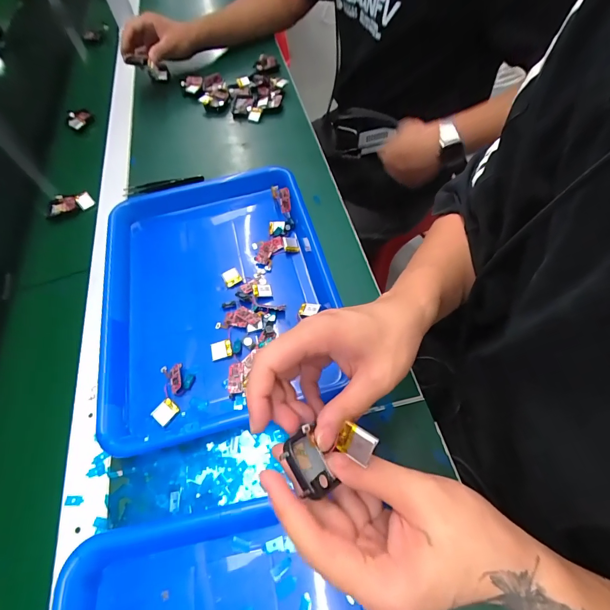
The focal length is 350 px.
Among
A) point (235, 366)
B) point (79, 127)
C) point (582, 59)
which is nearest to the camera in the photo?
point (582, 59)

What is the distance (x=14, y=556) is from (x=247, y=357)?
1.236 feet

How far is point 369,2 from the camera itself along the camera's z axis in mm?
538

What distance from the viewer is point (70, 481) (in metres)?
0.322

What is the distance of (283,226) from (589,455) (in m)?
0.366

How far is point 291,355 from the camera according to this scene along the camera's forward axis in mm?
223

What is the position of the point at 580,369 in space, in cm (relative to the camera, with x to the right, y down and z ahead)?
(18.7, 4.4, 23.9)

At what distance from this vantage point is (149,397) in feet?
1.146

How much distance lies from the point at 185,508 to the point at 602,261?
1.173ft

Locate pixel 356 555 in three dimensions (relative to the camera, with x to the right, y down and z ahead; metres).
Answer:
(0.025, 0.120, 0.170)

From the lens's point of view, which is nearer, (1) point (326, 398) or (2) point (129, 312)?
(1) point (326, 398)

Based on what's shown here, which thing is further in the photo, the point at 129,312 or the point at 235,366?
the point at 129,312

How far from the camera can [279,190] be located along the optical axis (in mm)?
454

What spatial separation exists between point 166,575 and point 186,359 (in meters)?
0.181

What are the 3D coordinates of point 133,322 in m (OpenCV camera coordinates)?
(-0.190, 0.020, 0.390)

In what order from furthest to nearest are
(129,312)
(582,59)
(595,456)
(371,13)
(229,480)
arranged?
(371,13), (129,312), (229,480), (595,456), (582,59)

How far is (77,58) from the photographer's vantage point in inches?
69.71

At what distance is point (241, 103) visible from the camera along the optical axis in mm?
601

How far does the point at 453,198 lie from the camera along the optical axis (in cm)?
38.1

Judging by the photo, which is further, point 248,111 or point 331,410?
point 248,111

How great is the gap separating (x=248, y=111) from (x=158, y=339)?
42.4 centimetres

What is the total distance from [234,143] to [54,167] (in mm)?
832

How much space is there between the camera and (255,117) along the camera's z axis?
23.43 inches
